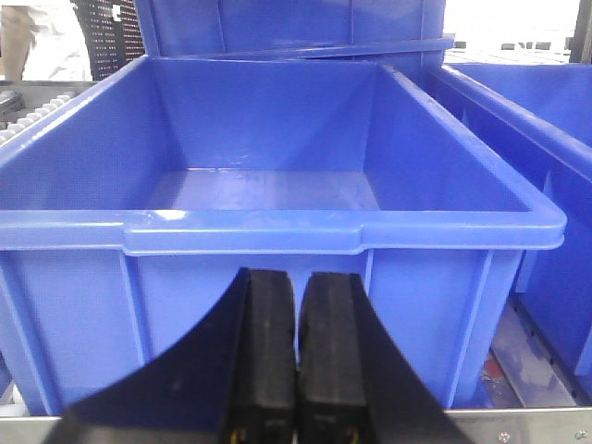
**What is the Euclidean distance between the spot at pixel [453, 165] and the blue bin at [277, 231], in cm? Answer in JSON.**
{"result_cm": 20.1}

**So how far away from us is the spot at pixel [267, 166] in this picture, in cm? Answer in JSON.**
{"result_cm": 72.0}

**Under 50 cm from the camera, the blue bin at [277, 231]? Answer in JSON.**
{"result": true}

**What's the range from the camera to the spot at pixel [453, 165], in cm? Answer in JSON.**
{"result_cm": 37.3}

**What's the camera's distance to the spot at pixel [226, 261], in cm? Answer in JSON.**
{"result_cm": 25.9}

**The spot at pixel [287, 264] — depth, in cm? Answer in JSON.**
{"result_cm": 25.7}

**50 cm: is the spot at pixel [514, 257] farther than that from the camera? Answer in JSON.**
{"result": false}

